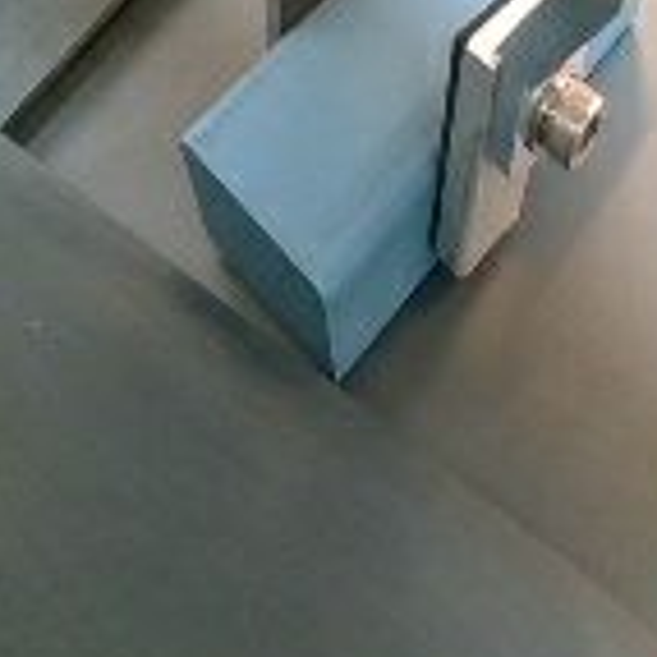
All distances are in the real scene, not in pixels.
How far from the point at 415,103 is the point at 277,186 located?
3.0 centimetres

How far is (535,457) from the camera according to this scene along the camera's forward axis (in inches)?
4.94

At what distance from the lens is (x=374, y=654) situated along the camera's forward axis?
7.2 centimetres

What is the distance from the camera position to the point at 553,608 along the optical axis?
0.099 metres

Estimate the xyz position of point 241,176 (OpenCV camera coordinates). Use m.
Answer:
(-0.016, -0.022, 0.135)

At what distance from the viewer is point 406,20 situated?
0.483 ft

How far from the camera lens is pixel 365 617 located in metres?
0.077

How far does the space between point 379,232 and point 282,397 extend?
0.102ft

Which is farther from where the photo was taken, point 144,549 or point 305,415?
point 305,415

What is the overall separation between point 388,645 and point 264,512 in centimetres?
1.9

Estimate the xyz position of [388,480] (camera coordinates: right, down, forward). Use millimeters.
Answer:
(9, 17, 109)

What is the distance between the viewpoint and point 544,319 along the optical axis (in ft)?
0.448

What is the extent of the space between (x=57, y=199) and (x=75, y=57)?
4.6 centimetres

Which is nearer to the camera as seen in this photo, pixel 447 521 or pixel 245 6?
pixel 447 521

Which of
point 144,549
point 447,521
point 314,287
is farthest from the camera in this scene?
point 314,287

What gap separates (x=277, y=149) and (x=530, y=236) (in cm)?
5.3

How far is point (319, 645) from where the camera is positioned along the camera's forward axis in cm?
7.0

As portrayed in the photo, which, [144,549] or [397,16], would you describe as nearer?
[144,549]

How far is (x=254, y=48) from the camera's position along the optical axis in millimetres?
179

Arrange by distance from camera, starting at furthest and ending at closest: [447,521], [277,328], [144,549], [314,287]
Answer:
[277,328] > [314,287] > [447,521] > [144,549]

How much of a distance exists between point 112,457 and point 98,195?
0.096 m

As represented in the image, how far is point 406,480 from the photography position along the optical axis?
11.2 cm

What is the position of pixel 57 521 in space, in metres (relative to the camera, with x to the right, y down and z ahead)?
(-0.025, 0.013, 0.067)
